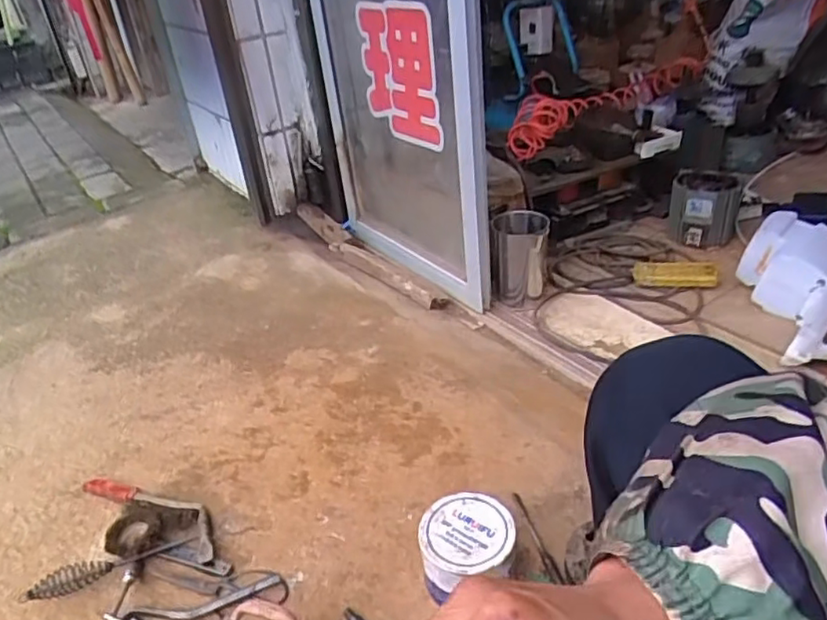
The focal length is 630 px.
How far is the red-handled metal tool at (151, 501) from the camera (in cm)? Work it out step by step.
Edge pixels: (82, 484), (231, 571)
Actual span parallel to the image plane ≈ 26.8 cm
Apparent span = √((231 − 82)² + (571 − 484)²) = 173 px
Depth = focal length × actual span / apparent span = 630 × 26.8 / 173 = 97.6 cm
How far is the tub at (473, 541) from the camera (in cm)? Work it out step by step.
Edge pixels: (441, 497), (441, 605)
Actual span parallel to the image plane ≈ 14.0 cm
Apparent span = 605 − 497 = 108 px
Depth = focal length × actual span / apparent span = 630 × 14.0 / 108 = 81.7 cm
